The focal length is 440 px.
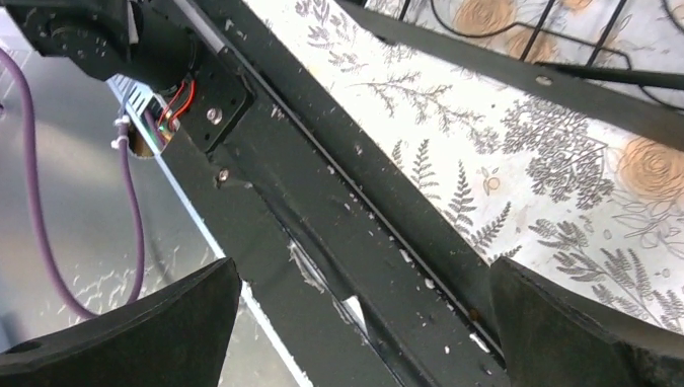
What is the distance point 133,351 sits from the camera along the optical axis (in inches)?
3.32

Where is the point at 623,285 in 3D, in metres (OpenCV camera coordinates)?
(0.157, 0.051, 0.232)

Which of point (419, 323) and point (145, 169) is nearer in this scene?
point (419, 323)

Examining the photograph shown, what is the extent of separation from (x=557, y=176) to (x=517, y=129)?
40 millimetres

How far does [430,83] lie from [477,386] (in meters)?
0.20

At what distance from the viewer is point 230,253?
37.1cm

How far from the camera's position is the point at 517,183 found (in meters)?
0.27

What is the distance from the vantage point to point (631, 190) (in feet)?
0.78

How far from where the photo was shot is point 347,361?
304mm

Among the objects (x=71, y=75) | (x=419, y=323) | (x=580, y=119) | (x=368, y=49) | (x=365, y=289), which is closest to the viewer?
(x=580, y=119)

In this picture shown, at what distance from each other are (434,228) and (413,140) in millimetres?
64

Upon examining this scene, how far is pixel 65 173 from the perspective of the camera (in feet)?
1.70

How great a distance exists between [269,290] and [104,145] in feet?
0.90

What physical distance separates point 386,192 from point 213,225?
0.532 feet

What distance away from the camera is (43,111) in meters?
0.56

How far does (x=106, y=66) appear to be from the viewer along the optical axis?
0.36m

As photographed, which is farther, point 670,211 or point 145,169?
point 145,169

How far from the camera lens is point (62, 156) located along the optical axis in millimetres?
525

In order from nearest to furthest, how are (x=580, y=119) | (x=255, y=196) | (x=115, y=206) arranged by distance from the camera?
(x=580, y=119)
(x=255, y=196)
(x=115, y=206)

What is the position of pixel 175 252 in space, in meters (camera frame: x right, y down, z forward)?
(-0.151, 0.054, 0.405)

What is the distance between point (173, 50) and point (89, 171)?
19.1cm

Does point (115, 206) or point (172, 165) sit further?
point (115, 206)

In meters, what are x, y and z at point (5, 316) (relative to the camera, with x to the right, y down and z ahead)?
(-0.404, 0.148, 0.537)
